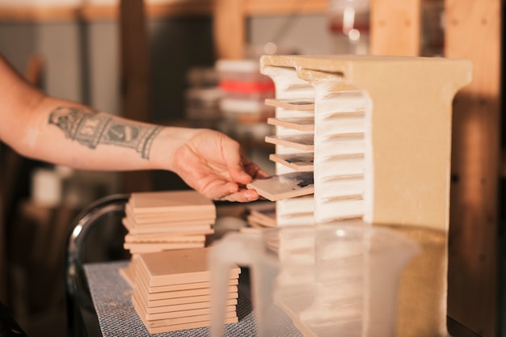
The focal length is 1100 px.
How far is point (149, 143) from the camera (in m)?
1.37
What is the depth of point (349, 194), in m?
1.11
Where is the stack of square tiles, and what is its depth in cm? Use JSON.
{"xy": [178, 290], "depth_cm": 115.1}
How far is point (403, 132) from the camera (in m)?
1.03
